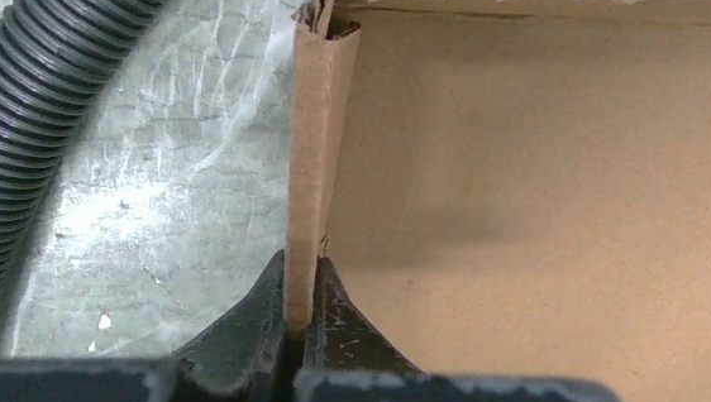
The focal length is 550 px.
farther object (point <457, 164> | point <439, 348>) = point <439, 348>
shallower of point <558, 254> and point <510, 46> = point <510, 46>
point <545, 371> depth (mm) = 183
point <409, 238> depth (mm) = 158
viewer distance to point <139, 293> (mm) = 159
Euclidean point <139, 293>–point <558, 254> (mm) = 125
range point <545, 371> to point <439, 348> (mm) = 38
